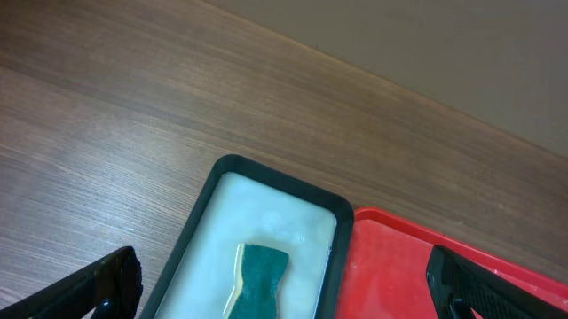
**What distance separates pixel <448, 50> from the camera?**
46.6cm

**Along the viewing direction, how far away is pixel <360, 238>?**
39.3cm

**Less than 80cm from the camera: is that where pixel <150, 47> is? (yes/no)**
yes

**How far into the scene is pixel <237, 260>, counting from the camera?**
34.3cm

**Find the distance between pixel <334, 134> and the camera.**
46.2cm

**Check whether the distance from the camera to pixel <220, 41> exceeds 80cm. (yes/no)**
no

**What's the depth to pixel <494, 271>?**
41.8cm

